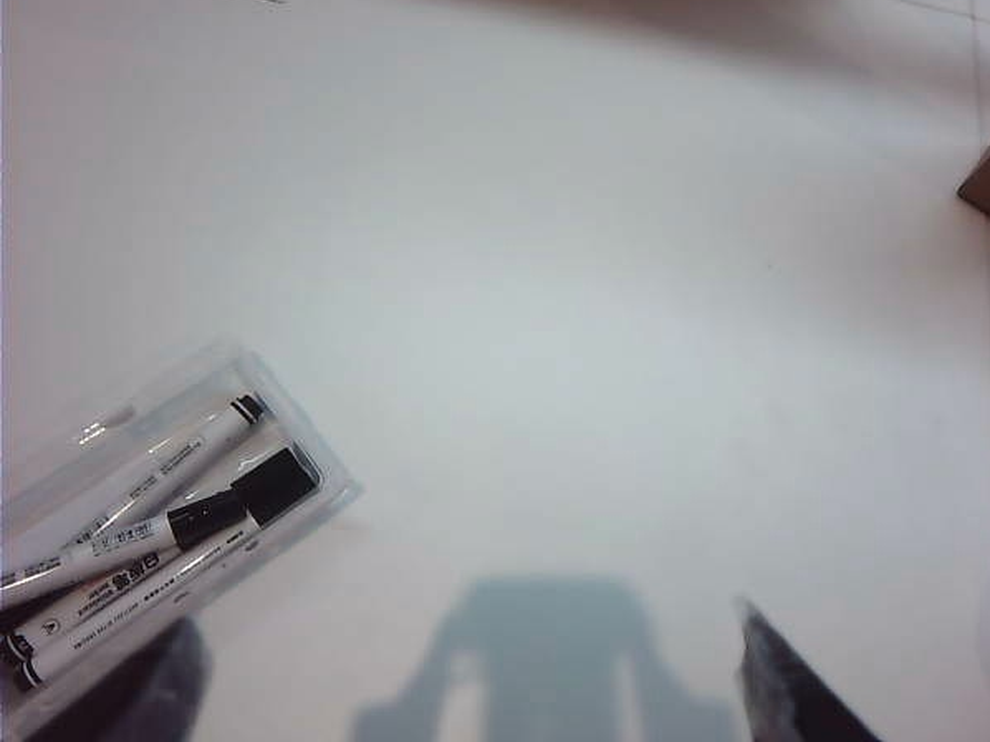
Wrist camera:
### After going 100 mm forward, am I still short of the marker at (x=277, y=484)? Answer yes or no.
Yes

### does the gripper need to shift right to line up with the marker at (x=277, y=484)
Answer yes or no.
No

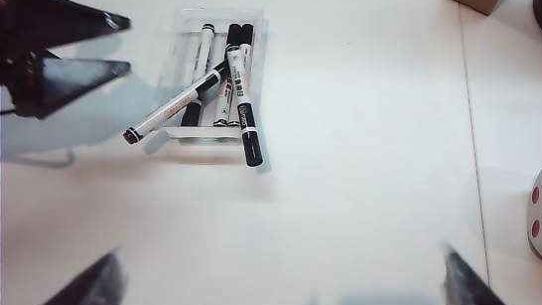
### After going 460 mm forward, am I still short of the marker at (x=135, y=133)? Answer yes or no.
No

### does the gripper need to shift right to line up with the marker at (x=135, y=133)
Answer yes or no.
No

